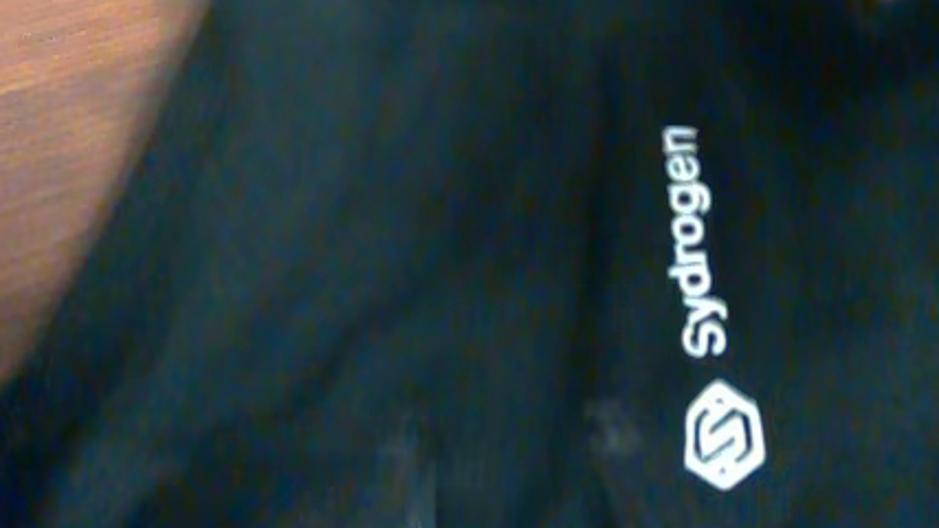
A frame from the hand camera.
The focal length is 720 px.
Question: i wonder if the logo at column 722, row 412 is wider than 3 cm
A. No
B. Yes
Answer: A

Question: Please tell me the depth of the logo at column 722, row 412 as seen from the camera.
A. 9.3 cm
B. 18.1 cm
C. 35.5 cm
Answer: B

